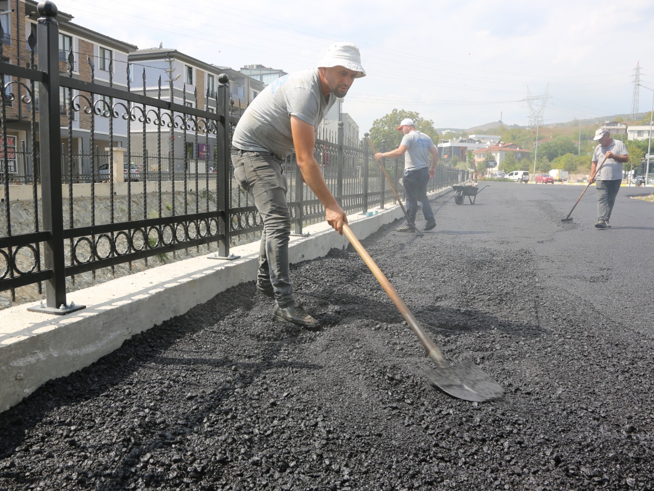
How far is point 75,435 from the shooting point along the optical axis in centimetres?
208

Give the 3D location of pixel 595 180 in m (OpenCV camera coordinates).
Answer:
(4.93, -1.19, 9.75)

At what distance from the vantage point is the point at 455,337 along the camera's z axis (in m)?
3.31

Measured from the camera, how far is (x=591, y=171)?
33.2 feet

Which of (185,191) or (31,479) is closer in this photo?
(31,479)

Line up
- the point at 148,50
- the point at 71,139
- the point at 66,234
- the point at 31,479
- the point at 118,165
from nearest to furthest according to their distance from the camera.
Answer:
the point at 31,479 → the point at 66,234 → the point at 71,139 → the point at 118,165 → the point at 148,50

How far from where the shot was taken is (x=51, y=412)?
2.24m

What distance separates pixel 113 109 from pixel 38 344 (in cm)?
153

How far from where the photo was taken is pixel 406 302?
4.20 meters

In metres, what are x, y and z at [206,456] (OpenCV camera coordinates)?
(-0.45, 0.78, 1.97)

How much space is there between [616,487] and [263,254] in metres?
2.58

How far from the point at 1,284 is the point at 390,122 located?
55387 mm

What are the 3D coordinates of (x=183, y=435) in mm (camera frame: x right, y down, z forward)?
(-572, 756, 2116)

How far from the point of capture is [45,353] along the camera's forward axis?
7.90 feet

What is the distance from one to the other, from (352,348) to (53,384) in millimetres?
1534

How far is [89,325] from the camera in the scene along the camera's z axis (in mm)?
2685

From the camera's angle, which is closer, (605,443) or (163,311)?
(605,443)

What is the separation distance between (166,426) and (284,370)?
0.72 m

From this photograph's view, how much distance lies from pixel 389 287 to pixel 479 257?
12.0 feet

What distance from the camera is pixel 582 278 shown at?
5291 millimetres

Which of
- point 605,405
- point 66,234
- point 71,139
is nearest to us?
point 605,405

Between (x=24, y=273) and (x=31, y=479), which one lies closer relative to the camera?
(x=31, y=479)

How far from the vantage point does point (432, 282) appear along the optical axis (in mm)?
4925
